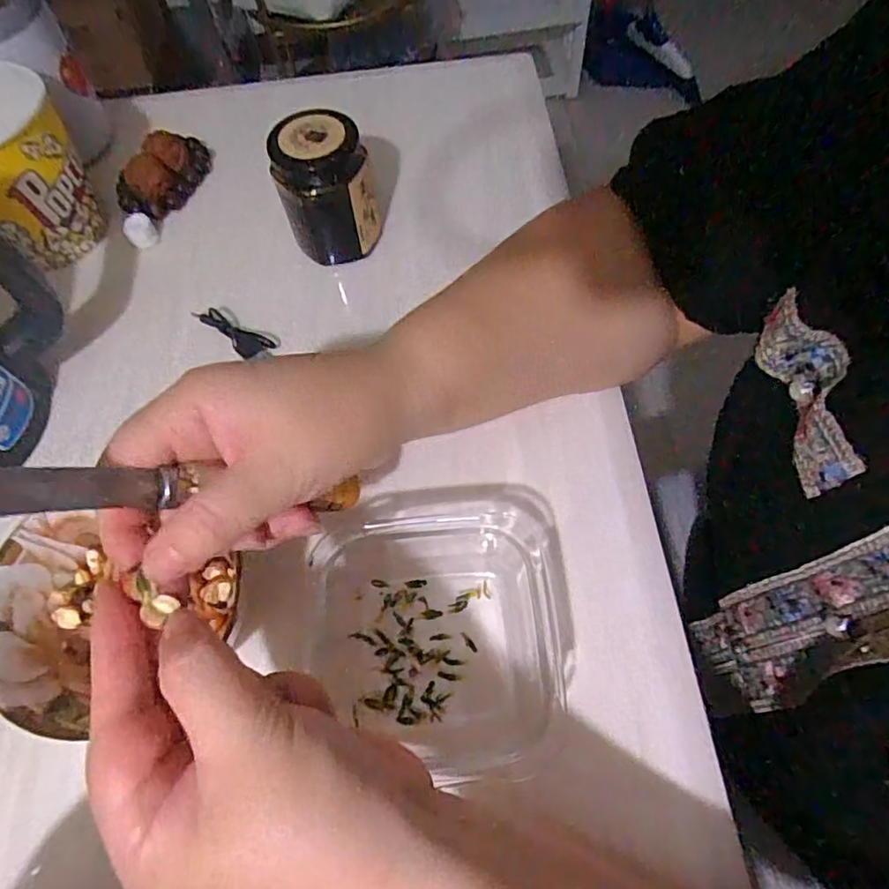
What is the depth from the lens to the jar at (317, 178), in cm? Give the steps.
Edges: (299, 112), (356, 261)
Actual size parallel to the image plane ≈ 11.2 cm
Apparent size = √((356 - 299)² + (261 - 112)²) = 160 px
Focal length ≈ 590 px
Distance = focal length · actual size / apparent size = 590 · 11.2 / 160 = 41.3 cm
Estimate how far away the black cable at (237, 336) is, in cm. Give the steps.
Edges: (195, 313), (270, 354)
Actual size parallel to the image plane ≈ 6.0 cm
Apparent size = √((270 - 195)² + (354 - 313)²) = 85 px
Distance = focal length · actual size / apparent size = 590 · 6.0 / 85 = 41.6 cm
